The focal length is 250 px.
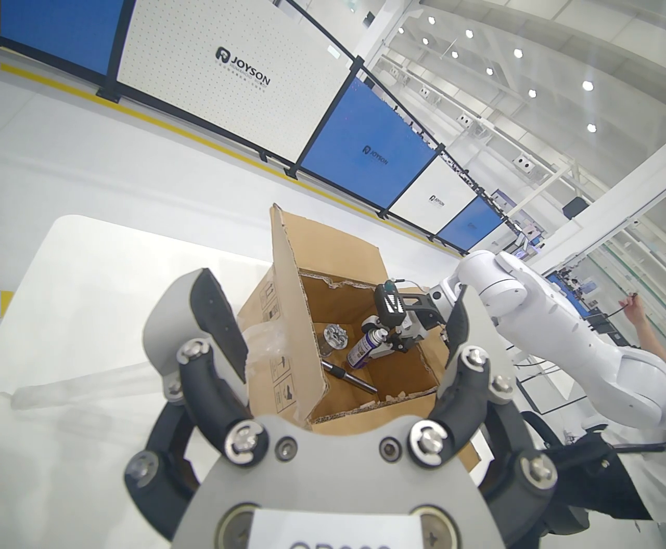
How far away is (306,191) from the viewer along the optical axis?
98.96 inches

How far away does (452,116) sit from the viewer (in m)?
6.642

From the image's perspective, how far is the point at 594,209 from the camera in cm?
430.6

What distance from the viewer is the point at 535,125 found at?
645.1 cm

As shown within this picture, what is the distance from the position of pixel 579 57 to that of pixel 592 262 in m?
4.863

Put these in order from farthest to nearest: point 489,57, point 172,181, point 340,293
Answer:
point 489,57, point 172,181, point 340,293

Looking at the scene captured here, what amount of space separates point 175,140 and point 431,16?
8068 millimetres

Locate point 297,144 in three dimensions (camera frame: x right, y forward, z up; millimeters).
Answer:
(-379, 2302, 1222)

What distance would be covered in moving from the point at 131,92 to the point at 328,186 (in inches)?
74.09

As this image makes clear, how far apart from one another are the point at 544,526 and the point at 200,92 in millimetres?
3626

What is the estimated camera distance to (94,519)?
222 millimetres

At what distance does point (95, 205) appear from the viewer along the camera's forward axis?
106.3 centimetres

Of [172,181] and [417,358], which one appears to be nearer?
[417,358]

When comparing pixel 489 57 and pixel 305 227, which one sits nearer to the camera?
pixel 305 227

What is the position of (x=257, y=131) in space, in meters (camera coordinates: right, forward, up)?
(-0.697, 2.094, 1.236)

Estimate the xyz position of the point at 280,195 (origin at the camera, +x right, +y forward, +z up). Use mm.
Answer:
(-498, 2147, 690)

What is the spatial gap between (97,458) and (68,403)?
73mm

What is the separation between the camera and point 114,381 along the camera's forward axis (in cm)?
30.8

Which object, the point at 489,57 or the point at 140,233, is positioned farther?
the point at 489,57

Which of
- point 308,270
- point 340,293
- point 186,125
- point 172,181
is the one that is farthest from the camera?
point 186,125

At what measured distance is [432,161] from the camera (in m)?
2.901

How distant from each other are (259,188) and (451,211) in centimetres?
289.6

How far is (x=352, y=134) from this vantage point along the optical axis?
2385 millimetres
